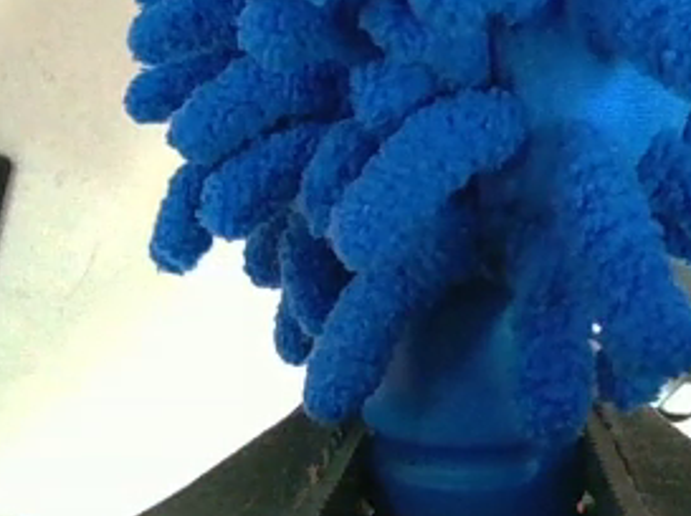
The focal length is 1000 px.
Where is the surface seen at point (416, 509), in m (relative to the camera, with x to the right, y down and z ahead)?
(0.008, 0.026, 0.104)

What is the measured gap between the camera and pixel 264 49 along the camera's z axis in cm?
9.9

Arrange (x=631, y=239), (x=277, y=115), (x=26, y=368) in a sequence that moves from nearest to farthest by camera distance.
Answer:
1. (x=631, y=239)
2. (x=277, y=115)
3. (x=26, y=368)

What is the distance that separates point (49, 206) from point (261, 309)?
8.3 cm

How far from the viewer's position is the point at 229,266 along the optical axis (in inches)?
14.25

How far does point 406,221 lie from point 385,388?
22 mm

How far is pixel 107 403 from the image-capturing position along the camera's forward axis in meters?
0.37

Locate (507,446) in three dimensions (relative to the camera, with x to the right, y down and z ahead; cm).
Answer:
(1.7, 1.9, 10.1)

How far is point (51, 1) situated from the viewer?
0.37 m

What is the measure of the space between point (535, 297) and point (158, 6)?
5.2 cm

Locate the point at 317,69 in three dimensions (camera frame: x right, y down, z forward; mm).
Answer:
(-3, -19, 101)

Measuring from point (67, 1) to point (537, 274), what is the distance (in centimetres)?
31.0

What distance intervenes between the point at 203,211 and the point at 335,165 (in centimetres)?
1.7

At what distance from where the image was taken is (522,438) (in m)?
0.10

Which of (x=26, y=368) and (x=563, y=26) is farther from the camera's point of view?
(x=26, y=368)

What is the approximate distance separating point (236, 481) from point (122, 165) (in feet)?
0.93

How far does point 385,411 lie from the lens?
0.10 metres

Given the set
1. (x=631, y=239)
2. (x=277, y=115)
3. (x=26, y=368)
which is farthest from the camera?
(x=26, y=368)

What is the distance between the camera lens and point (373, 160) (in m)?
0.09

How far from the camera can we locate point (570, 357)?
0.300 ft

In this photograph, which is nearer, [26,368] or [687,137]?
[687,137]

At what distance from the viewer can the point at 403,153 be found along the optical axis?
0.09 metres

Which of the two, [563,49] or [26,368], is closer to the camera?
[563,49]
